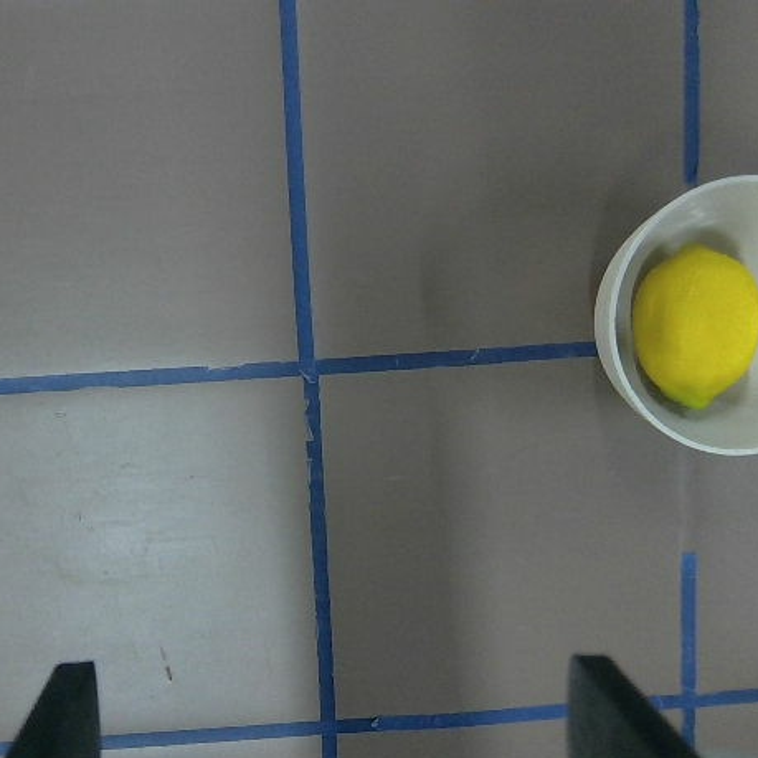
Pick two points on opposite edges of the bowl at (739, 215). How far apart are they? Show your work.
True size ≈ 14.9 cm
Edges: (693, 189), (693, 448)
Size in pixels = 448 - 189 = 259 px
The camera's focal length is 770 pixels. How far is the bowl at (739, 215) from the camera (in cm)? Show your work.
Distance from the camera = focal length * true size / size in pixels = 770 * 14.9 / 259 = 44.3 cm
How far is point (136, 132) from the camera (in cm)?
46.0
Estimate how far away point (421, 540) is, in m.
0.509
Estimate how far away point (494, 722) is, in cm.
53.2
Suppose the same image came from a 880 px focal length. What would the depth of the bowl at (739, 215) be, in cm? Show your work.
Distance from the camera = focal length * true size / size in pixels = 880 * 14.9 / 259 = 50.6 cm
